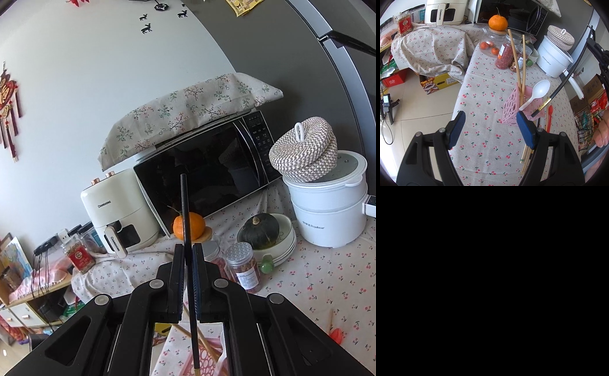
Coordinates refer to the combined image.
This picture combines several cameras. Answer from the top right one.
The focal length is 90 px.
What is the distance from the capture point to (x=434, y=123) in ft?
1.453

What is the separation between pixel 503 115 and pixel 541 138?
7.29 inches

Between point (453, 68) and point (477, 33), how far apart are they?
25.8 cm

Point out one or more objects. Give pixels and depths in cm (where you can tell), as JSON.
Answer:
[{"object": "red spoon", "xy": [550, 114], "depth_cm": 28.7}, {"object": "floor", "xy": [423, 108], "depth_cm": 46.2}, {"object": "white spoon", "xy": [538, 92], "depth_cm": 19.3}, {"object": "white pot", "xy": [554, 60], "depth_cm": 35.4}, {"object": "black chopstick", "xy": [561, 84]}, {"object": "cherry-print tablecloth", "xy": [483, 137], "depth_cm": 20.4}]

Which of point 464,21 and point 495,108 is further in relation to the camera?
point 464,21

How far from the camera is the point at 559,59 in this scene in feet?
1.082

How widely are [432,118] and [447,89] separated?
0.243 m

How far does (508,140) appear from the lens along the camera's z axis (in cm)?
21.3

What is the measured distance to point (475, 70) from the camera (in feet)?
1.053

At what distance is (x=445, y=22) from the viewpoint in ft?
1.007

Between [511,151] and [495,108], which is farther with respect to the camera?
[495,108]

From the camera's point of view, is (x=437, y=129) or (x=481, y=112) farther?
(x=437, y=129)

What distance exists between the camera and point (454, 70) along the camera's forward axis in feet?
1.655

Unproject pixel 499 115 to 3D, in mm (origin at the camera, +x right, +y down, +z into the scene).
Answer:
(27, 75, 251)

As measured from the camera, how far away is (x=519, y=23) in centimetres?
40.7

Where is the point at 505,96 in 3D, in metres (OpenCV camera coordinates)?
(0.049, 0.022, 0.291)

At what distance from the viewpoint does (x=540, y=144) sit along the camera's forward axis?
55 mm

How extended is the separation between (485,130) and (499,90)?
142 millimetres
